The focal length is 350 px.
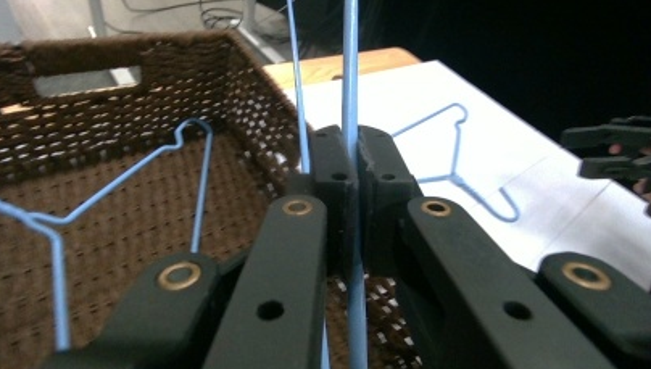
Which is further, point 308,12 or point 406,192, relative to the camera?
point 308,12

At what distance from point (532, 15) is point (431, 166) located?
96.7cm

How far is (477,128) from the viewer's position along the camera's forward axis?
595 millimetres

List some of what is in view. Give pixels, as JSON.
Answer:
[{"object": "basket", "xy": [128, 70]}, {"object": "wire", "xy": [350, 91]}]

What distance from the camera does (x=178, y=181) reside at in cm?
34.9

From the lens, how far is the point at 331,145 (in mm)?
106

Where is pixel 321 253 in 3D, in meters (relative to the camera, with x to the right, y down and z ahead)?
(-0.001, 0.013, 0.066)

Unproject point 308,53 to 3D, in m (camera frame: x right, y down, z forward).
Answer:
(-0.100, -0.770, 2.066)

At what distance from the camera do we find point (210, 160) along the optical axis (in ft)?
1.246

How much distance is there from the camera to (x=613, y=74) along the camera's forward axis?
989 millimetres

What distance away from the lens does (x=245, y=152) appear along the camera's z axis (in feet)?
1.279

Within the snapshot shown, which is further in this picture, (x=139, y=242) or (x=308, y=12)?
(x=308, y=12)

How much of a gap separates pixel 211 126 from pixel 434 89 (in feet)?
1.406

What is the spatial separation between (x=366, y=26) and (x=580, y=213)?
1.423 metres

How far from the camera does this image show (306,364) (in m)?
0.045

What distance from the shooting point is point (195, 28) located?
1915 mm

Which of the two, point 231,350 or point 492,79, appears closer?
point 231,350

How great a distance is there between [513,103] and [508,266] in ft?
4.455
